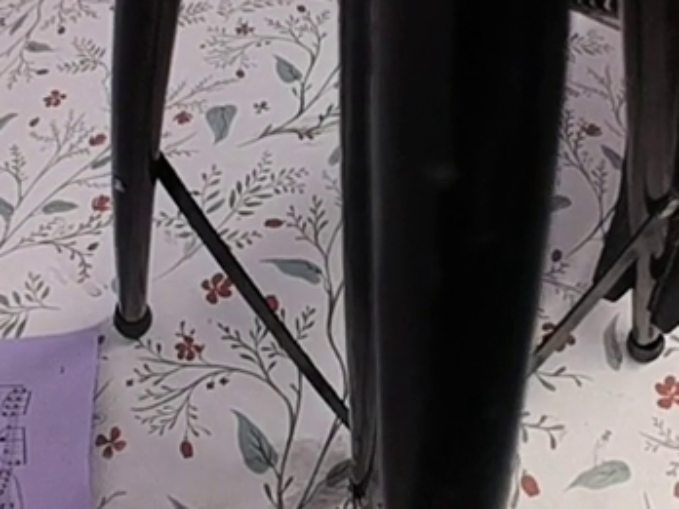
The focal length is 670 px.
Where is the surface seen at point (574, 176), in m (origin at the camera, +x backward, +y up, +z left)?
(-0.369, 0.045, -0.137)

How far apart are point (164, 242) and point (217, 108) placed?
10.6cm

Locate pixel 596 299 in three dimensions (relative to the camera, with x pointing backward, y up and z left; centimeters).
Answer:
(-23.7, -1.8, -9.6)

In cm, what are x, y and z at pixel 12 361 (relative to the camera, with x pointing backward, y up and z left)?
(-30.5, -5.4, 16.4)

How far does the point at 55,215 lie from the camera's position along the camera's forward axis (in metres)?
0.36

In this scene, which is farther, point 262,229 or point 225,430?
point 262,229

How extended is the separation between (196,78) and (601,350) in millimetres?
302

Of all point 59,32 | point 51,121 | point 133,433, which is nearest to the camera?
point 133,433

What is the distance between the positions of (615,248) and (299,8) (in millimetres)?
330

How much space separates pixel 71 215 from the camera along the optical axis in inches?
14.14

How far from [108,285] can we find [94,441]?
8.4cm

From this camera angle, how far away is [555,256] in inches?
13.20

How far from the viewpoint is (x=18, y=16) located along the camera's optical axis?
18.98 inches

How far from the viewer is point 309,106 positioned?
1.334 feet

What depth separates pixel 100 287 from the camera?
1.085ft

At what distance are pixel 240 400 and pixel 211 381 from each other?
0.02m

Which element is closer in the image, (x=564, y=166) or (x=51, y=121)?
(x=564, y=166)

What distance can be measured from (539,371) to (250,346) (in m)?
0.14

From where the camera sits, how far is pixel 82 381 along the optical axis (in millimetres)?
299

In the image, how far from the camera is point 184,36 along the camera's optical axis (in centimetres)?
45.4

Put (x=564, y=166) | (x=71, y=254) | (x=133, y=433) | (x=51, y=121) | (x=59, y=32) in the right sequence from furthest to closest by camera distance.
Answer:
(x=59, y=32) → (x=51, y=121) → (x=564, y=166) → (x=71, y=254) → (x=133, y=433)

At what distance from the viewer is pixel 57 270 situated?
33.8cm

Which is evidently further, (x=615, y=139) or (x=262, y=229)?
(x=615, y=139)
